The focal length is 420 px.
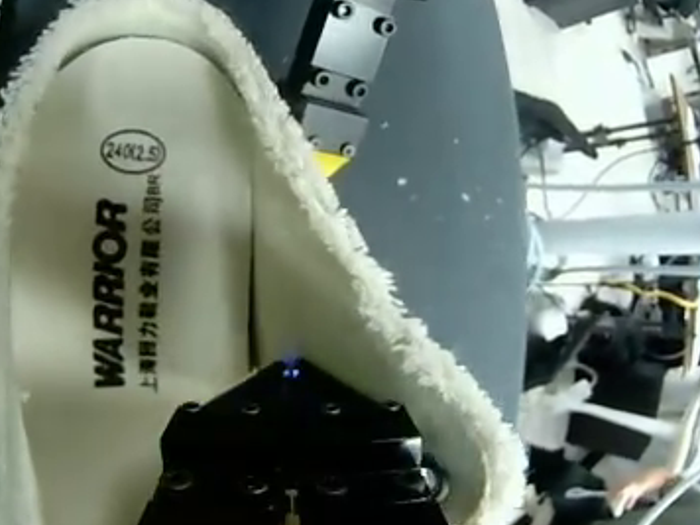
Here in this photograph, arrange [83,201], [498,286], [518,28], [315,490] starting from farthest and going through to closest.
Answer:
[518,28]
[498,286]
[83,201]
[315,490]

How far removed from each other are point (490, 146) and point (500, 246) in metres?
0.06

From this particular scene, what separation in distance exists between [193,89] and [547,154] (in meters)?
1.19

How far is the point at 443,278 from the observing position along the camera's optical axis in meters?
0.20

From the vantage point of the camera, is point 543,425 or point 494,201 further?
point 543,425

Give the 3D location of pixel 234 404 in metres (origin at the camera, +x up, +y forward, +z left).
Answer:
(-0.032, 0.086, 0.025)

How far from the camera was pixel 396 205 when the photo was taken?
0.18 metres

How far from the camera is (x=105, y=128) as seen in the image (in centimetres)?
8.8

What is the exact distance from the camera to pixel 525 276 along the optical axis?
251 millimetres

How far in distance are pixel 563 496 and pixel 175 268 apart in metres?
1.38

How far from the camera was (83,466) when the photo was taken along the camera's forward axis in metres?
0.09

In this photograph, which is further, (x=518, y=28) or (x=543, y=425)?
(x=543, y=425)

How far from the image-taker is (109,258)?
3.69 inches

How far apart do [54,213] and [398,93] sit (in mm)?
157

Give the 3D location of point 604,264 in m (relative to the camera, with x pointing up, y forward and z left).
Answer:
(-0.020, 0.877, -0.623)

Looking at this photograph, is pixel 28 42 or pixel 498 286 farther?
pixel 498 286

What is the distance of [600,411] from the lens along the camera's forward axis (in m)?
1.58

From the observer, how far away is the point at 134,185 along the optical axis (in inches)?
3.72

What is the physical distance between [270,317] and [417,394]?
48 mm

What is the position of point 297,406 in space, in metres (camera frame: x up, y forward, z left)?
(-0.032, 0.089, 0.011)

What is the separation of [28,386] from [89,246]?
0.04 meters

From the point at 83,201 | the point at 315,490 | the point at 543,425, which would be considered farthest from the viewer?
the point at 543,425

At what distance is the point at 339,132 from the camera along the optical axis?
11.4 centimetres
